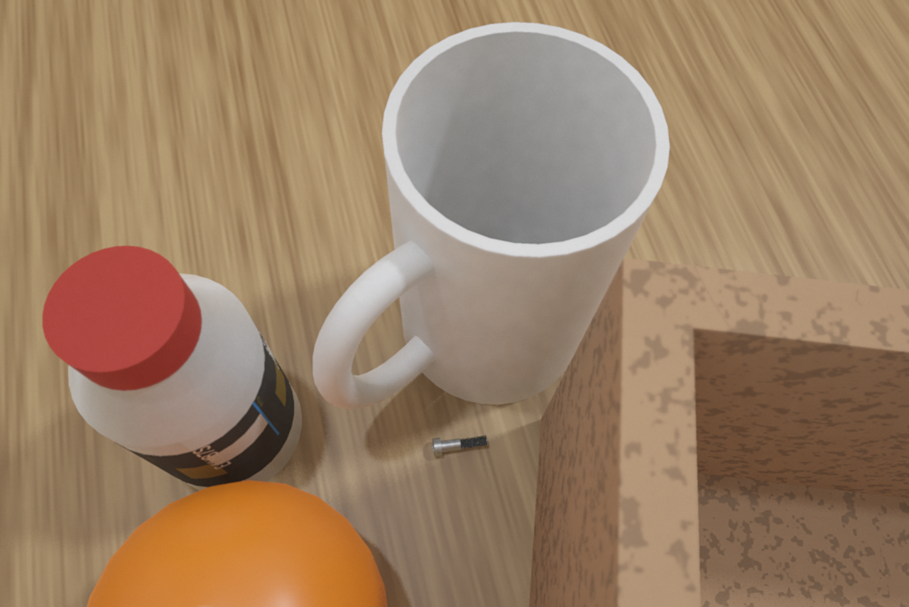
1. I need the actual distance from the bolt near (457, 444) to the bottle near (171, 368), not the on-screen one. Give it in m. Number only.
0.108
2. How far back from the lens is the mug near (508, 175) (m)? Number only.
0.233
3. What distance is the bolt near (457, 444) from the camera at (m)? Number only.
0.241
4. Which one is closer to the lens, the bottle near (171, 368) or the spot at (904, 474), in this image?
bottle near (171, 368)
